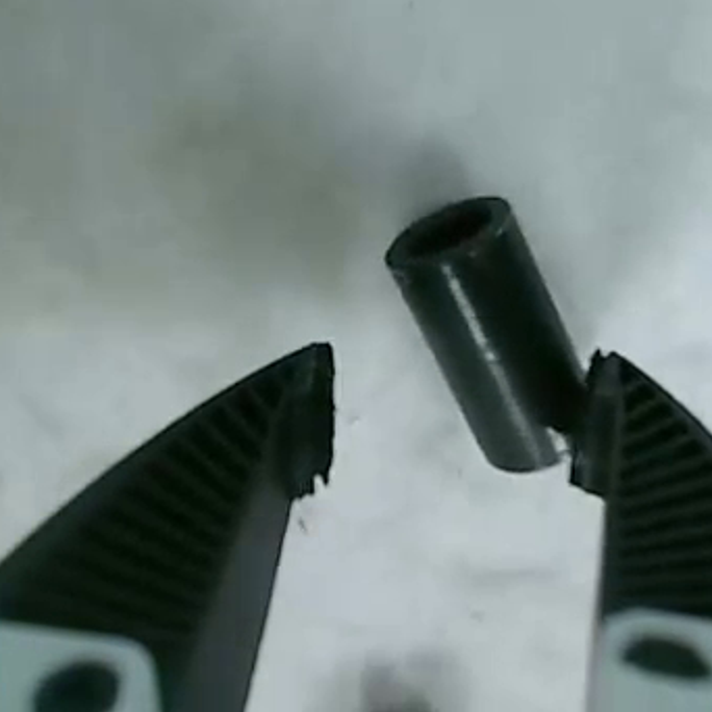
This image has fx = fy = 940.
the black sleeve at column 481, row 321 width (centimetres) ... 1.6
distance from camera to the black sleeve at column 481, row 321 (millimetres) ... 113
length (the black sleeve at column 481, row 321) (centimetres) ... 3.5
